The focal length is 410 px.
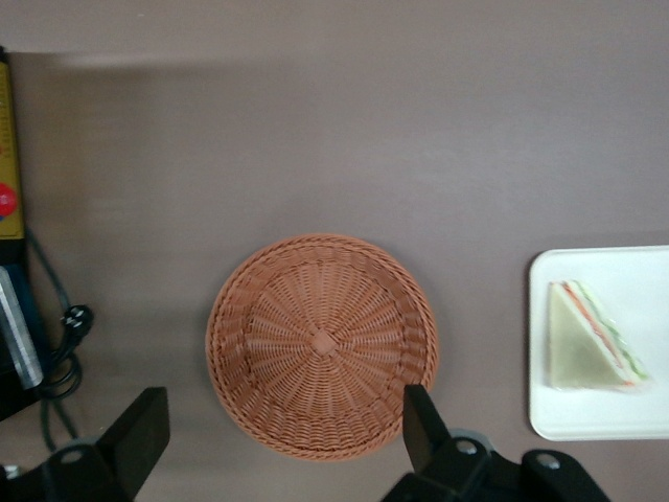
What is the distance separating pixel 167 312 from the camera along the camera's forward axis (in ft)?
1.883

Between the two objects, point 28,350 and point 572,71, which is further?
point 572,71

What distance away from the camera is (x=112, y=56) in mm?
550

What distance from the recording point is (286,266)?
543 mm

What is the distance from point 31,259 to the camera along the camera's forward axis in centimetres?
57.3

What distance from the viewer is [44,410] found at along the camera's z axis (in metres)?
0.584

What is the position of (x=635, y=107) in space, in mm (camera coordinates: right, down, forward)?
(395, -198, 535)

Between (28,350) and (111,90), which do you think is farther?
(111,90)

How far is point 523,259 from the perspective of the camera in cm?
55.4

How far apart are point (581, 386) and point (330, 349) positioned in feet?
1.161

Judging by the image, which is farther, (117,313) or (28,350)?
(117,313)

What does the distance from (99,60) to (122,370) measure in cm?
43.5

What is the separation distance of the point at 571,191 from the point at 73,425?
77.9 cm

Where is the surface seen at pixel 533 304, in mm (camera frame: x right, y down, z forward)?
(270, 67, 555)

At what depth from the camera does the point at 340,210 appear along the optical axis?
0.556 metres

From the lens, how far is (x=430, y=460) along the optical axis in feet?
0.351

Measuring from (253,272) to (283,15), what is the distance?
34.6 centimetres

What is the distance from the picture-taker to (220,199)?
560mm

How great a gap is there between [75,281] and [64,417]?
0.651 feet

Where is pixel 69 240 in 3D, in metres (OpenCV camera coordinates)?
(-0.379, -0.023, 0.571)

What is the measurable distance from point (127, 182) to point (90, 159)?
0.198 feet
